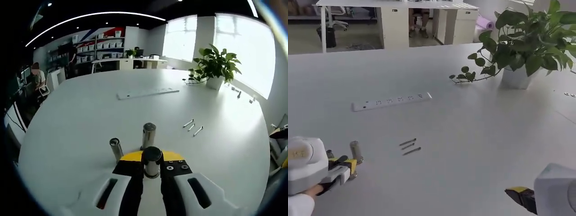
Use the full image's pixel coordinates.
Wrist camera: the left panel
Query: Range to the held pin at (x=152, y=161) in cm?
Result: about 8.8 centimetres
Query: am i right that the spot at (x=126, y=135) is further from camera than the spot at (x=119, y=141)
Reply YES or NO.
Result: YES
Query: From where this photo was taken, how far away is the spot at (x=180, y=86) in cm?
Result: about 52.6 centimetres
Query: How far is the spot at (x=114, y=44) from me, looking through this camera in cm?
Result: about 385.9 centimetres
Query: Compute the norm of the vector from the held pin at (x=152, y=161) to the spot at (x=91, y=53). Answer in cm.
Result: about 549.5 centimetres
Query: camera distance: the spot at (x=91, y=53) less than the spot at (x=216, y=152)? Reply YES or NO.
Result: NO
